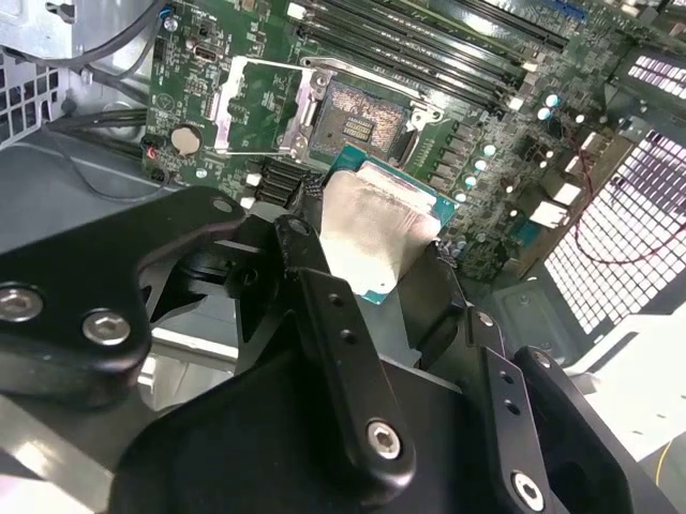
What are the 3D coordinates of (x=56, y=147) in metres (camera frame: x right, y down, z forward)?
(-0.208, -0.079, 0.308)

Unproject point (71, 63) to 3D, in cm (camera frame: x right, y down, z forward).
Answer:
(-13.8, -9.8, 21.5)

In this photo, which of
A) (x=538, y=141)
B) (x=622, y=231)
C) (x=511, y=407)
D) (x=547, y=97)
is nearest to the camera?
(x=511, y=407)

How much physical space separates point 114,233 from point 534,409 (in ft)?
0.337

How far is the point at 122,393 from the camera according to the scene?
0.062 metres

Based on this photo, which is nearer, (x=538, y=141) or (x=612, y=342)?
(x=612, y=342)

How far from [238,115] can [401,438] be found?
277 millimetres

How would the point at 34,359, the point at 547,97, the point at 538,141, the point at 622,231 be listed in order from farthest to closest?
the point at 538,141, the point at 547,97, the point at 622,231, the point at 34,359

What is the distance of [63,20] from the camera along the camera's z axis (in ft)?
0.630

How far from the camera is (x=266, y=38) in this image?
0.878 ft

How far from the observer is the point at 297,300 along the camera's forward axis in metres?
0.087

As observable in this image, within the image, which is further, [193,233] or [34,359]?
[193,233]

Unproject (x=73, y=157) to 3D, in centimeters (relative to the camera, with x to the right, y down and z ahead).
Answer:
(-19.6, -7.1, 30.8)

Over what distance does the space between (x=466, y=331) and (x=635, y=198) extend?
211mm

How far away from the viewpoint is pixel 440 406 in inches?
3.26

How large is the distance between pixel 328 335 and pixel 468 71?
0.254 m

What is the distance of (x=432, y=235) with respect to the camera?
0.484ft

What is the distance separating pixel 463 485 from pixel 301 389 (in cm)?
3.1

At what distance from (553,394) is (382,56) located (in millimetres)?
235

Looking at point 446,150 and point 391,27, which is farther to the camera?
point 446,150

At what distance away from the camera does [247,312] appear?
109mm

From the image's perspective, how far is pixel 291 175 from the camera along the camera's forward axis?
319mm

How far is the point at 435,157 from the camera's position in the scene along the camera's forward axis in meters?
0.311
